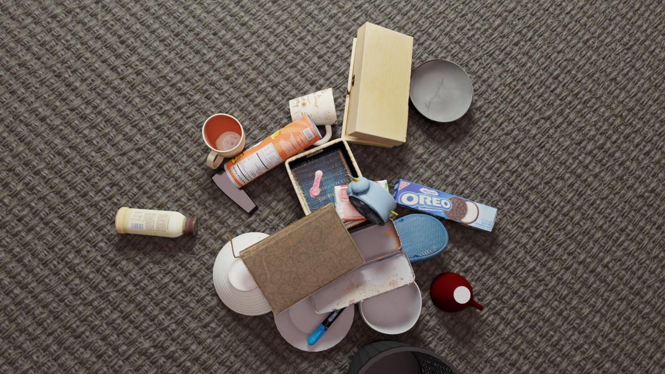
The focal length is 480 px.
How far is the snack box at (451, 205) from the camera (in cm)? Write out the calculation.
Edges: (393, 190), (495, 221)
Real size ≈ 23.6 cm
Size in pixels = √((495 - 393)² + (221 - 190)²) = 107 px
Depth = focal length × real size / size in pixels = 480 × 23.6 / 107 = 105.9 cm
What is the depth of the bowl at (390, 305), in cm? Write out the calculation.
Edges: (362, 318), (421, 297)
Real size ≈ 13.5 cm
Size in pixels = √((421 - 362)² + (318 - 297)²) = 63 px
Depth = focal length × real size / size in pixels = 480 × 13.5 / 63 = 102.9 cm
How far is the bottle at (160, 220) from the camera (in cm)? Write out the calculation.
Edges: (115, 219), (196, 226)
Real size ≈ 17.4 cm
Size in pixels = √((196 - 115)² + (226 - 219)²) = 81 px
Depth = focal length × real size / size in pixels = 480 × 17.4 / 81 = 103.1 cm
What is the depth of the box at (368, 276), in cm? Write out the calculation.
Edges: (311, 296), (409, 260)
Real size ≈ 21.7 cm
Size in pixels = √((409 - 311)² + (296 - 260)²) = 104 px
Depth = focal length × real size / size in pixels = 480 × 21.7 / 104 = 100.2 cm
